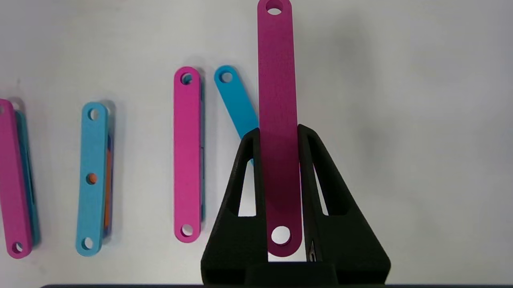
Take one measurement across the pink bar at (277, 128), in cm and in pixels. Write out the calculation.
Actual span ~ 1.8 cm
Opposite edges: (259, 129), (297, 127)
Span in pixels = sqrt((297 - 259)**2 + (129 - 127)**2) = 38 px
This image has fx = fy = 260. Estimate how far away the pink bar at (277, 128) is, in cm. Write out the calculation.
Distance = focal length * actual span / span in pixels = 260 * 1.8 / 38 = 12.3 cm
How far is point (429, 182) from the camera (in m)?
0.18
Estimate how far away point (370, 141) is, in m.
0.19
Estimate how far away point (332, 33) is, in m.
0.19
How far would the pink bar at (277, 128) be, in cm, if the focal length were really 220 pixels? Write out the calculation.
Distance = focal length * actual span / span in pixels = 220 * 1.8 / 38 = 10.4 cm
